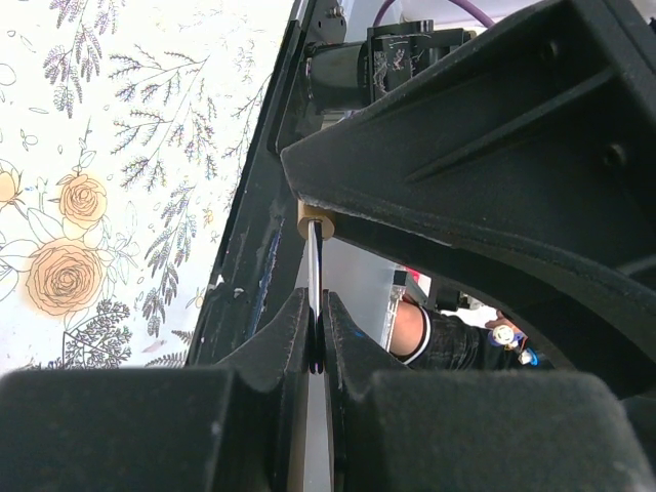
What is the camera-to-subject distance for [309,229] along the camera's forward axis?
0.126m

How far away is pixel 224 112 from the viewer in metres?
0.302

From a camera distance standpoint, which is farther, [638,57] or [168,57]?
[168,57]

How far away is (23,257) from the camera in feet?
0.618

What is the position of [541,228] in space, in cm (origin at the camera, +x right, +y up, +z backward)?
(5.2, 0.5, -9.3)

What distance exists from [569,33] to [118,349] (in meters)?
0.258

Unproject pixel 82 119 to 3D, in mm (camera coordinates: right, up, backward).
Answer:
(-123, 68, -206)

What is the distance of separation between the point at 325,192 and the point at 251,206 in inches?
9.79

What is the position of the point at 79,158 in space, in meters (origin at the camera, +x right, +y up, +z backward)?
(-0.125, 0.047, -0.207)

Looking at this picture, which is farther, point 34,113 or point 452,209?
point 34,113

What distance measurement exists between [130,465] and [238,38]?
13.06 inches

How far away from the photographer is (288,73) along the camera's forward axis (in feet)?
1.194

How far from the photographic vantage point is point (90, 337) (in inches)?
8.82

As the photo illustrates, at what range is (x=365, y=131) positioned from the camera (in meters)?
0.108

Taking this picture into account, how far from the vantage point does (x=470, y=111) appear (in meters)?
0.102

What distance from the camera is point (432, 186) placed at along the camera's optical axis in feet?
0.330

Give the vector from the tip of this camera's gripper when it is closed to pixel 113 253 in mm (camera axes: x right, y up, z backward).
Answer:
(-118, 16, -82)

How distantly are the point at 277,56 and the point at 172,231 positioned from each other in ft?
0.619

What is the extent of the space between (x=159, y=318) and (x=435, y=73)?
234mm

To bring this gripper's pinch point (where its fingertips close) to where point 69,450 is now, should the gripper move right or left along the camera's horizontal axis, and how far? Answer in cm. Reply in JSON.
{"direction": "left", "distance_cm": 1.8}

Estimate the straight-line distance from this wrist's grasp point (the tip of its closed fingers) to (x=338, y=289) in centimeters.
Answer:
39.9

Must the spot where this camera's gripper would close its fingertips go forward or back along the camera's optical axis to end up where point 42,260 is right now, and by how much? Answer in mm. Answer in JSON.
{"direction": "forward", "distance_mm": 47}

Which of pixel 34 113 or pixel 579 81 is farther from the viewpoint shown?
pixel 34 113

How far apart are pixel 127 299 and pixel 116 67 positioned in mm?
133

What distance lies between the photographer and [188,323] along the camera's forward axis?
0.292m

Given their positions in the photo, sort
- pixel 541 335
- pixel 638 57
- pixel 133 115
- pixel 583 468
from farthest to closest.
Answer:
pixel 133 115, pixel 541 335, pixel 638 57, pixel 583 468

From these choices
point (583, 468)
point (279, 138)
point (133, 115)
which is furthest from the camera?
point (279, 138)
